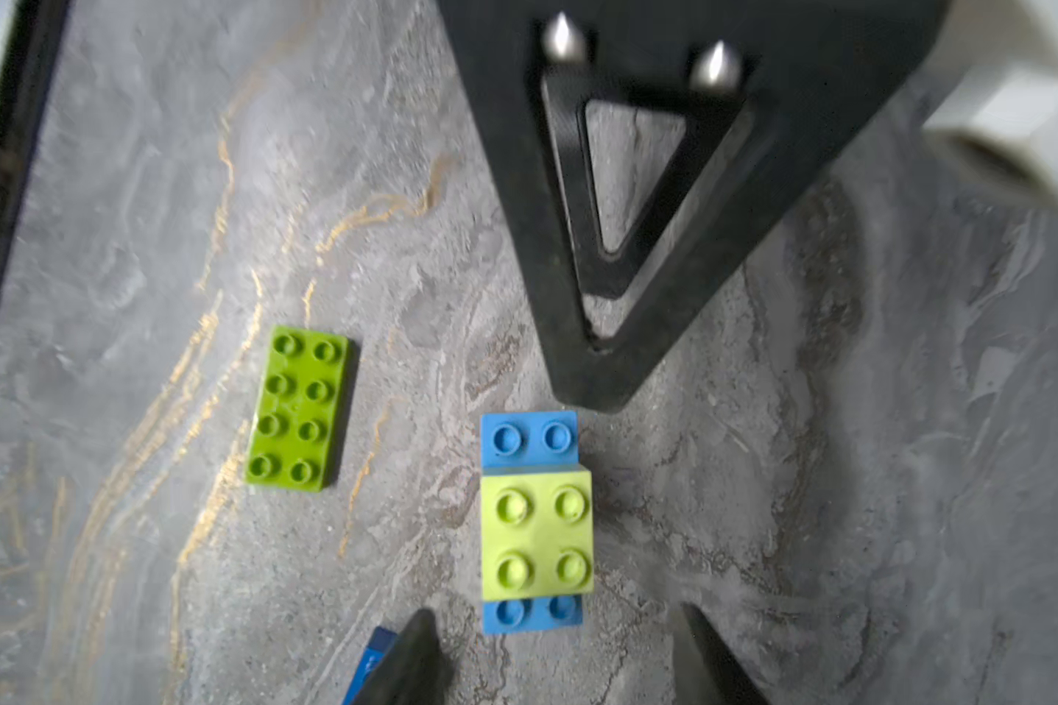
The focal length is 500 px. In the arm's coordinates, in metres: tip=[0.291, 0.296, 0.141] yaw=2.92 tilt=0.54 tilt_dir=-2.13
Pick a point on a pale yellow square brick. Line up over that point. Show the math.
Pale yellow square brick: at (536, 539)
Where the gripper would land: (532, 555)
Gap right in the picture: about 0.001 m
Gap up in the picture: about 0.004 m
Picture right, in the arm's axes = (cos(yaw), sin(yaw)) = (cos(2.92), sin(2.92)) = (-0.976, 0.220)
Picture up, in the arm's axes = (-sin(yaw), cos(yaw)) = (-0.220, -0.976)
Move = gap right * picture right + gap up * picture up = 0.001 * (-0.976, 0.220) + 0.004 * (-0.220, -0.976) = (-0.002, -0.004) m
Target = tip + move = (0.291, 0.296) + (-0.002, -0.004) = (0.289, 0.292) m
Length of the move = sqrt((-0.002)^2 + (-0.004)^2) = 0.004 m
Lined up before the move (within 0.02 m)? 0.004 < 0.02, so yes
